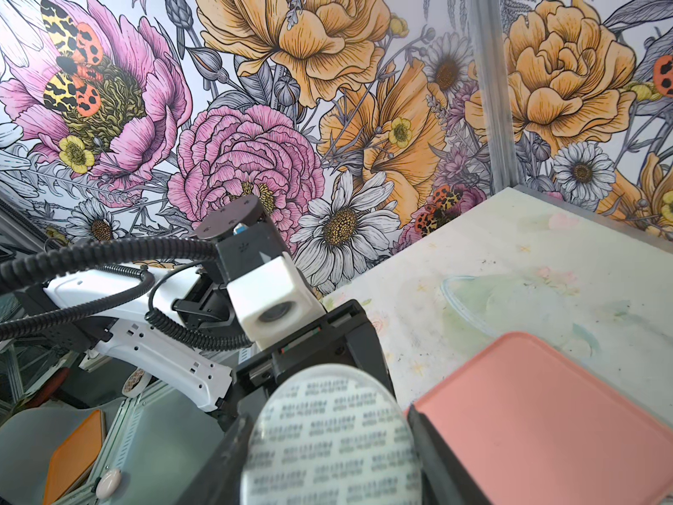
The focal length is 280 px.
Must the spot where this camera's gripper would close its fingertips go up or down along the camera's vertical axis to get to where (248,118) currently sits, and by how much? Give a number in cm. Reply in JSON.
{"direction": "up", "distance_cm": 31.3}

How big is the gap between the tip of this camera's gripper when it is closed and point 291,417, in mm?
24

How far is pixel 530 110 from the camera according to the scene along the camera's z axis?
0.631 metres

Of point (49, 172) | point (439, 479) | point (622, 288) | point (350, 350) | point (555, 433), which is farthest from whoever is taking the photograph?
point (49, 172)

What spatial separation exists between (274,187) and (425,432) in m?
0.644

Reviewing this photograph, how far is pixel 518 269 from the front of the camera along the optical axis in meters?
0.564

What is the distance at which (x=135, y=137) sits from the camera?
0.562 metres

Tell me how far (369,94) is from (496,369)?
1.827ft

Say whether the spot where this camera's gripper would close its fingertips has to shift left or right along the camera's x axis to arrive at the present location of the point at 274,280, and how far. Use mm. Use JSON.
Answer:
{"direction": "left", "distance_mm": 29}

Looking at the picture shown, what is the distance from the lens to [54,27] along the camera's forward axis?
1.547ft

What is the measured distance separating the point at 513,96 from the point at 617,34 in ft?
0.721

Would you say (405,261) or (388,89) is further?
(405,261)

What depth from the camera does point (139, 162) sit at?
22.90 inches

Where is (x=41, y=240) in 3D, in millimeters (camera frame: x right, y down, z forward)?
(-640, -24, 603)

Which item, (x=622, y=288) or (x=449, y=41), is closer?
(x=622, y=288)

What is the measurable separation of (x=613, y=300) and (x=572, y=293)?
50mm

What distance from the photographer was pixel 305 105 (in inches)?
23.94

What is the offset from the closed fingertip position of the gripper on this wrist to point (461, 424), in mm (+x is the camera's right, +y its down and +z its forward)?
(184, 182, 316)

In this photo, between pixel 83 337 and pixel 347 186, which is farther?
pixel 347 186

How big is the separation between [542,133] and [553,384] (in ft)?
1.625

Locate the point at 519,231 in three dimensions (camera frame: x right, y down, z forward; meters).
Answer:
(0.405, -0.042, 0.633)

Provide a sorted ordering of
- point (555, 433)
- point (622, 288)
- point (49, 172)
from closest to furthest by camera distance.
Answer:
point (555, 433), point (622, 288), point (49, 172)

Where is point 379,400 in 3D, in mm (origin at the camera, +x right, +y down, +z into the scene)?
(12, 39, 78)

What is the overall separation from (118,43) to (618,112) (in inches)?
33.52

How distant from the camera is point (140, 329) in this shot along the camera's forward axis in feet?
1.365

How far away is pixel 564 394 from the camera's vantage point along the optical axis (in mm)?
382

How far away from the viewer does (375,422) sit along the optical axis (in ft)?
0.245
